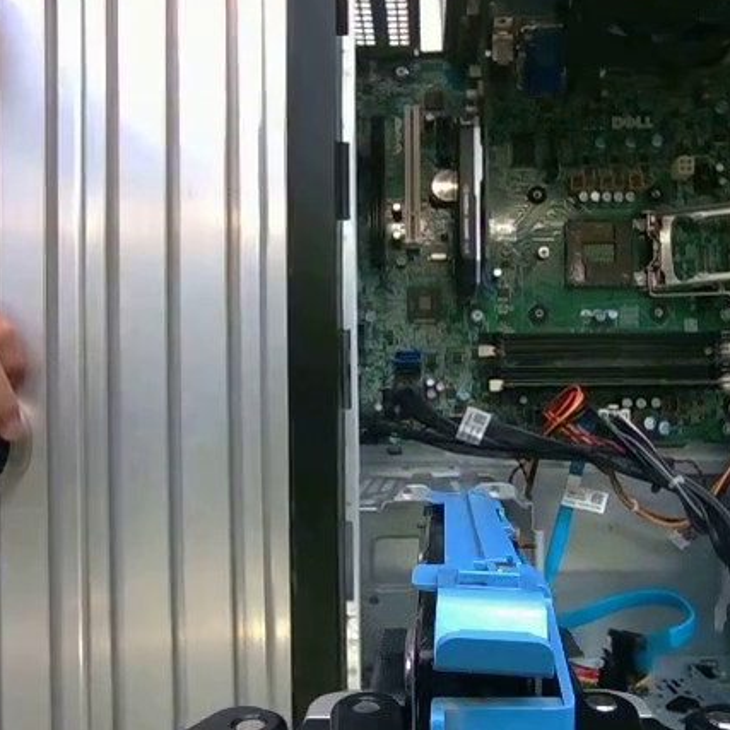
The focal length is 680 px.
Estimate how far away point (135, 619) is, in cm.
43.8
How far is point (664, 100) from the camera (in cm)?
42.5
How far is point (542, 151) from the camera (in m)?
0.425
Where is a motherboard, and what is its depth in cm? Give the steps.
Position in the image: (510, 187)
Edge pixels: (548, 31), (548, 397)
Apparent size = 397 - 31 = 366 px
Physical size: about 21.5 cm
Distance from the camera = focal length * physical size / apparent size = 680 * 21.5 / 366 = 39.9 cm
